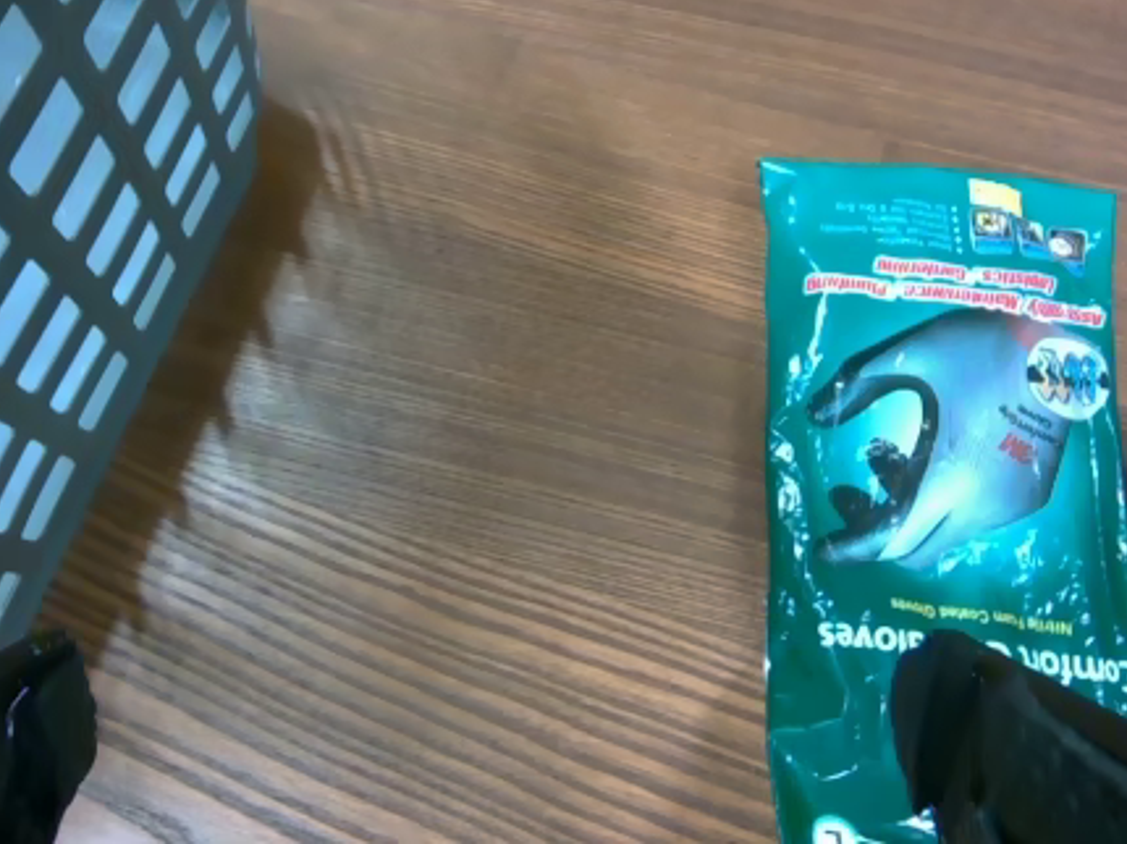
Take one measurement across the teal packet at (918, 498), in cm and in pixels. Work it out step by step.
Real size: about 12.3 cm
Endpoints: (771, 503), (1122, 492)
Size in pixels = sqrt((1122 - 771)^2 + (503 - 492)^2) = 351 px
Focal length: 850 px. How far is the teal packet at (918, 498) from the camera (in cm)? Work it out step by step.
Depth = focal length * real size / size in pixels = 850 * 12.3 / 351 = 29.8 cm
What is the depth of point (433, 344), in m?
0.33
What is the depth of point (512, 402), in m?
0.33
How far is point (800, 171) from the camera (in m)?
0.34
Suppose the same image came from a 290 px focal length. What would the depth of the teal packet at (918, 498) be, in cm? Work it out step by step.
Depth = focal length * real size / size in pixels = 290 * 12.3 / 351 = 10.2 cm
